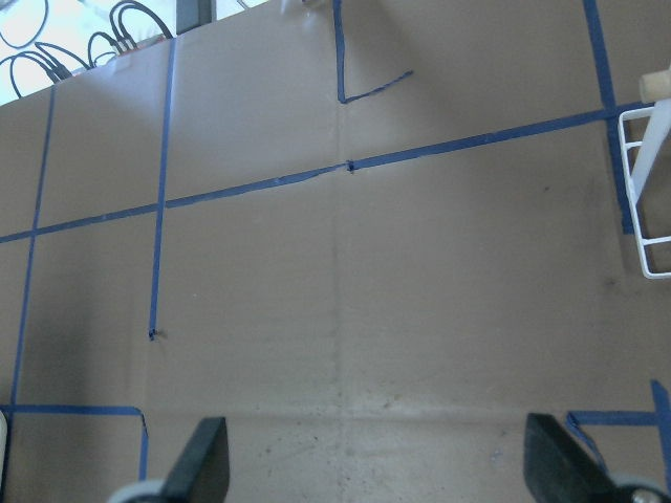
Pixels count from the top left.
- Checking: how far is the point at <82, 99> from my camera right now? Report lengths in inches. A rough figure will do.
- I'd estimate 28 inches.
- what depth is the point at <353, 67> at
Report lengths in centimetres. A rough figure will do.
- Somewhere near 52 centimetres.
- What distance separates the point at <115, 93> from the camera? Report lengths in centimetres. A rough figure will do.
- The camera is 68 centimetres from the point at <115, 93>.
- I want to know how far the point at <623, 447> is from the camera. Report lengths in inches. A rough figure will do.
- Looks like 14 inches.
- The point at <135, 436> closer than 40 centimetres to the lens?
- No
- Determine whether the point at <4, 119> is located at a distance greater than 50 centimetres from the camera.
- Yes
